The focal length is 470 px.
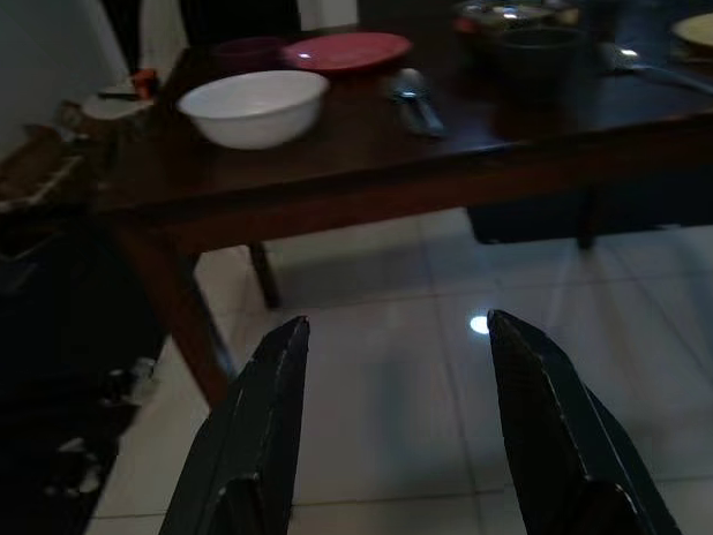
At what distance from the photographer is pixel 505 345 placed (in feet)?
0.33

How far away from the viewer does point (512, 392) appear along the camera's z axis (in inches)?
3.55

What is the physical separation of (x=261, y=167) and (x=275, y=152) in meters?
0.03

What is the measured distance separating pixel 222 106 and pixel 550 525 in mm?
563

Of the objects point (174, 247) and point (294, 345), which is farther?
point (174, 247)

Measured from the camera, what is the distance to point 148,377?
1128 mm

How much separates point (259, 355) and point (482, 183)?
0.43 metres

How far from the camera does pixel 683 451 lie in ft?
2.94

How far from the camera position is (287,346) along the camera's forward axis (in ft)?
0.30

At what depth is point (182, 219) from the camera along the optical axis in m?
0.47

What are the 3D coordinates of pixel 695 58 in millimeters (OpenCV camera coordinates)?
(412, -255, 577)

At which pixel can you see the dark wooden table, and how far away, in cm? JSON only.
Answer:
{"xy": [369, 167], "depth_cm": 46.0}

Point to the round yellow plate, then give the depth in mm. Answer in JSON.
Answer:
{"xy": [703, 28], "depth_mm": 646}

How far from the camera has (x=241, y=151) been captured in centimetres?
51.5

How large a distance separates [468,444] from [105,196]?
800 millimetres

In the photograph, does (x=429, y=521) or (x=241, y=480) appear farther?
(x=429, y=521)

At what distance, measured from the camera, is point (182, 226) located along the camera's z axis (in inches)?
18.50

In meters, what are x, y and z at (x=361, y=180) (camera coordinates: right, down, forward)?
(0.005, -0.085, 0.464)

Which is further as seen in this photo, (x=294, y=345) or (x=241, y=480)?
(x=294, y=345)
